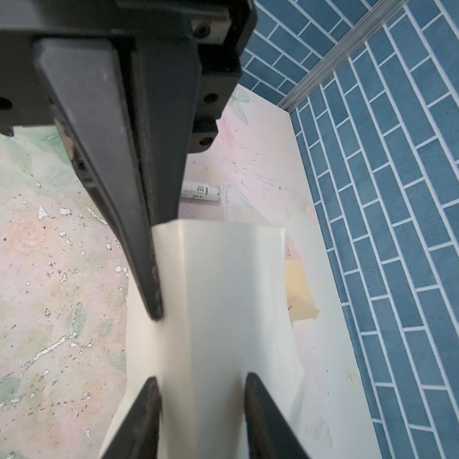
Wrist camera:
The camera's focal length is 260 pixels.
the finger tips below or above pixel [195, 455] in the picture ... Above.
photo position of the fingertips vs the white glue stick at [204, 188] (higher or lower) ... Lower.
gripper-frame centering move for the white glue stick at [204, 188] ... Right: 0.6 inches, down: 1.3 inches.
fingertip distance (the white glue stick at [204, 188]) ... 14.1 inches.
